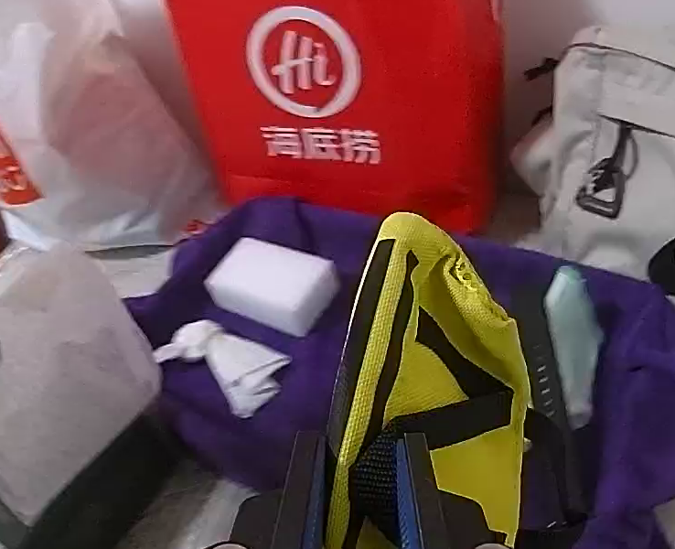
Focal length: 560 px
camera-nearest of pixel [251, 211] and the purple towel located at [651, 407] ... the purple towel located at [651, 407]
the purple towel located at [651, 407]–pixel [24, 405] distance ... 30.7 centimeters
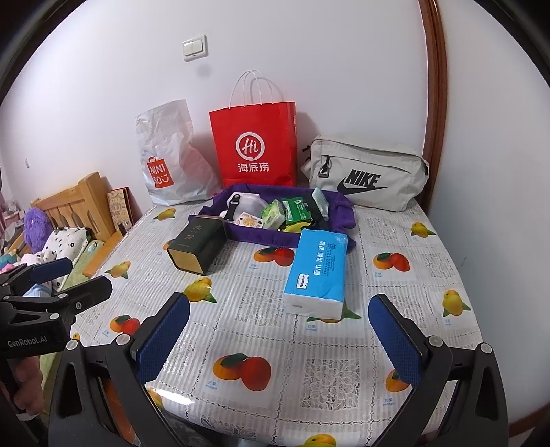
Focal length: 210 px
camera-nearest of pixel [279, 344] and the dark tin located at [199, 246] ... pixel [279, 344]
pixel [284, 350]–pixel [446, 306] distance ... 30.7 centimeters
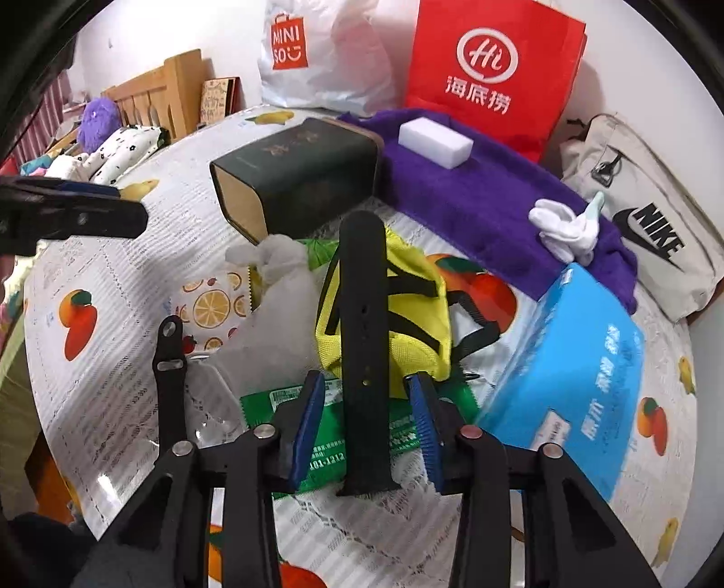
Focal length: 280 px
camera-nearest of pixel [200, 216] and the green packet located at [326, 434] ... the green packet located at [326, 434]
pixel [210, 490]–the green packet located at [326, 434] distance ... 7.2 centimeters
